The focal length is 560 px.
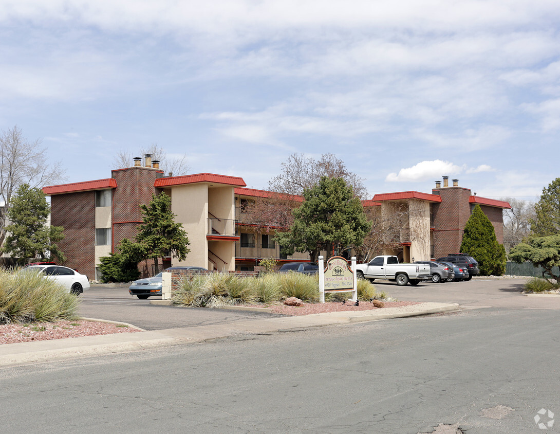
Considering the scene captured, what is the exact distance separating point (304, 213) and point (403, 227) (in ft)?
62.1

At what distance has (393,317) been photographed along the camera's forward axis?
1825 centimetres

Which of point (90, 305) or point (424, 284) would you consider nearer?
point (90, 305)

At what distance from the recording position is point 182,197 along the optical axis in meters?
40.7

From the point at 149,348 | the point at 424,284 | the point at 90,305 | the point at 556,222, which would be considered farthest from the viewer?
the point at 556,222

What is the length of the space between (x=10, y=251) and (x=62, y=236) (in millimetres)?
3666

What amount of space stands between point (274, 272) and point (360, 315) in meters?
6.42

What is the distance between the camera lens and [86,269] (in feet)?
138

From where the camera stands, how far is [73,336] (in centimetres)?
1212

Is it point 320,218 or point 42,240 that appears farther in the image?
point 42,240

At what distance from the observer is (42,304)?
1326cm

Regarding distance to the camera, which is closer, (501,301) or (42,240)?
(501,301)

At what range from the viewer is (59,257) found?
41.7m

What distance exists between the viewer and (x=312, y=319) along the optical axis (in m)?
16.2

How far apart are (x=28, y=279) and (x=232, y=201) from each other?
28544mm

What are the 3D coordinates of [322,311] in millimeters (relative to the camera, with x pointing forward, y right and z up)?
(18562, 1398, -3109)

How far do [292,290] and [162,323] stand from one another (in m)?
6.81

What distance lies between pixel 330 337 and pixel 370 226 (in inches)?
846

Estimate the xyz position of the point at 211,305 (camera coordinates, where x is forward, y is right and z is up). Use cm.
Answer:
(1889, -230, -297)

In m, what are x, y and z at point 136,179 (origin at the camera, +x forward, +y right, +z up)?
(40.09, -10.23, 2.65)

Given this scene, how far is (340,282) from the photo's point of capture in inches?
817

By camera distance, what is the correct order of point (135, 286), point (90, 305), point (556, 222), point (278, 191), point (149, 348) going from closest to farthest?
point (149, 348)
point (90, 305)
point (135, 286)
point (278, 191)
point (556, 222)

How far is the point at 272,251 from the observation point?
1892 inches
